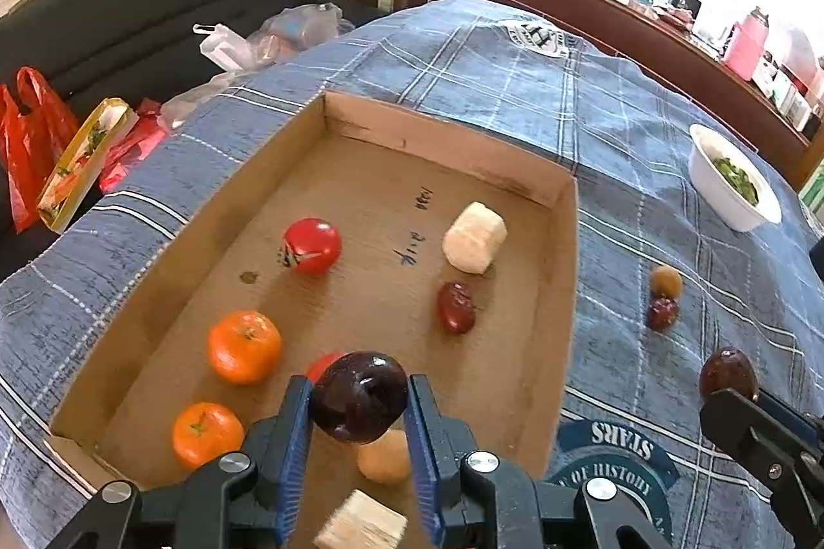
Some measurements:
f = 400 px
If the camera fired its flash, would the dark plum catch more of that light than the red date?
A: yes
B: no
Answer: A: yes
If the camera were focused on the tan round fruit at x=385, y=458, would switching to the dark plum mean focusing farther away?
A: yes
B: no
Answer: B: no
